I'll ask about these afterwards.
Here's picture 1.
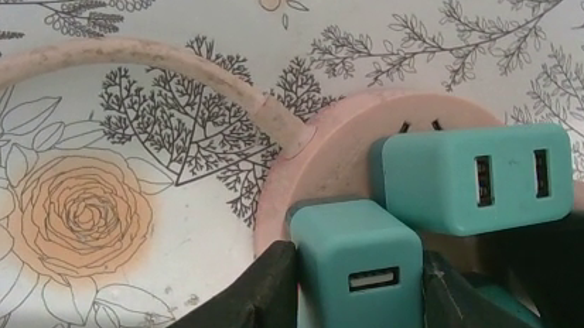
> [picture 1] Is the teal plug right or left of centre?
right
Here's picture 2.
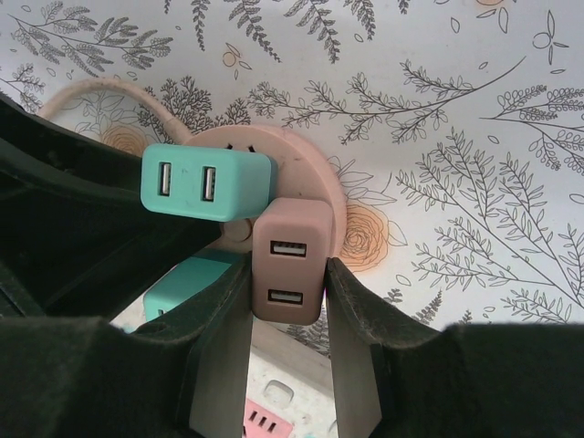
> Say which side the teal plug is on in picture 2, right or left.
left
